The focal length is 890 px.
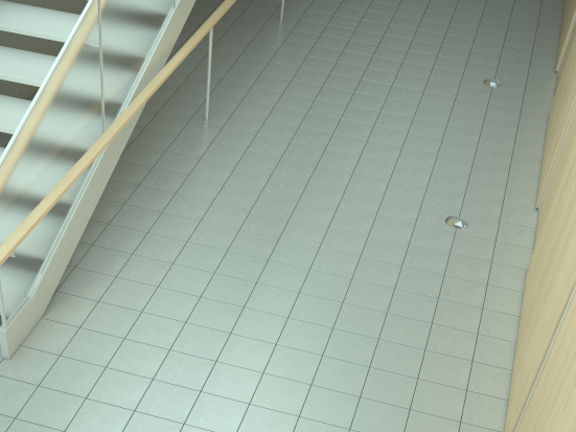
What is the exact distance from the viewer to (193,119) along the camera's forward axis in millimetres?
8814

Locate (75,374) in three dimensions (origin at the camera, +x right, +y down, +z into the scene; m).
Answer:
(-1.34, 0.96, 5.56)

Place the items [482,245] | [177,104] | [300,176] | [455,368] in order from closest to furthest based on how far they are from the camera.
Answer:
[455,368], [482,245], [300,176], [177,104]

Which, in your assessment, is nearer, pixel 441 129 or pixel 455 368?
pixel 455 368

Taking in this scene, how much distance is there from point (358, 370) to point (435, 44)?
19.3ft

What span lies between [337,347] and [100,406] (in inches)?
66.2

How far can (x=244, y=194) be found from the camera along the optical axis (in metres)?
7.74

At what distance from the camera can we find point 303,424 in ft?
17.7

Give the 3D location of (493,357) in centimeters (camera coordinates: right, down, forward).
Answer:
(141, 94, 617)

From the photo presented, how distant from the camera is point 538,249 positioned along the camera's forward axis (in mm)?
6750

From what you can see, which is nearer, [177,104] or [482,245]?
[482,245]

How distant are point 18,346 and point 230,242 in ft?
6.52

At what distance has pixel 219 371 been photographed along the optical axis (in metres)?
5.73

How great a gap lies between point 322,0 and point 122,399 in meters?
7.43

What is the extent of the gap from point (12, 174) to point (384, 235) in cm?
313

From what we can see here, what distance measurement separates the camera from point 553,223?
6.35 m

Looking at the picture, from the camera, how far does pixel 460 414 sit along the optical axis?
5.62 metres

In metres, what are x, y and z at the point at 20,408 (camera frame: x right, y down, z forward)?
(-1.62, 1.11, 5.23)

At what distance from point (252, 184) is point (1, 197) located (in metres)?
2.93

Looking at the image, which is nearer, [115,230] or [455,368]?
[455,368]

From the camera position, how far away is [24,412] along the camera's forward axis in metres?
5.21

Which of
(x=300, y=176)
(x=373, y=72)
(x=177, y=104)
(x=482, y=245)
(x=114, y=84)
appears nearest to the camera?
(x=114, y=84)

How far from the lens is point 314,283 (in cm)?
671
